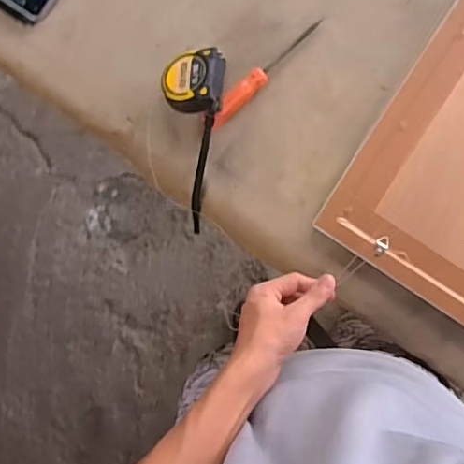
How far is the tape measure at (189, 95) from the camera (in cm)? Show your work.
Edges: (222, 53), (193, 232)
True span ≈ 20.6 cm
Span in pixels = √((222 − 193)² + (232 − 53)²) = 181 px
Focal length ≈ 540 px
Depth = focal length × true span / span in pixels = 540 × 20.6 / 181 = 61.5 cm
